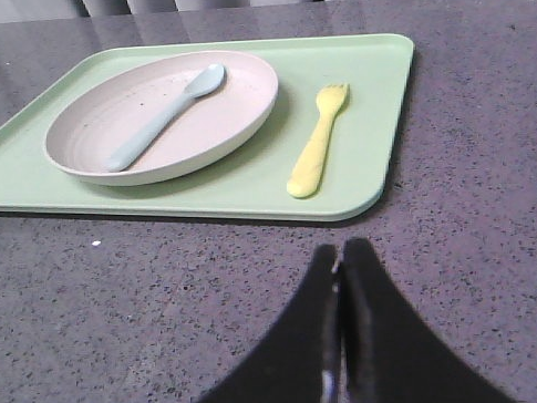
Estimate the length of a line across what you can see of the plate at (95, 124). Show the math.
Actual size ≈ 18.9 cm
Edge pixels: (48, 158), (277, 82)
Apparent size = √((277 - 48)² + (158 - 82)²) = 241 px
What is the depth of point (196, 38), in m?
0.65
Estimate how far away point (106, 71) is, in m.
0.61
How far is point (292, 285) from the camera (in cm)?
32.0
